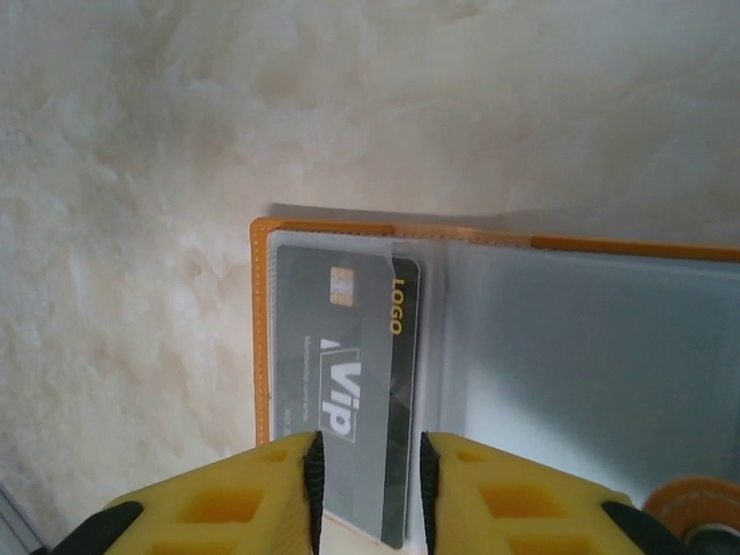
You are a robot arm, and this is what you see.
Measured against the claw, the card holder at (582,357) lies right.
In the plane at right angles to the fingers, the tool must move to align with the dark grey credit card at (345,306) by 0.008 m left and 0.007 m up.
To be level with the card holder at (582,357), the gripper must still advance 0.013 m.
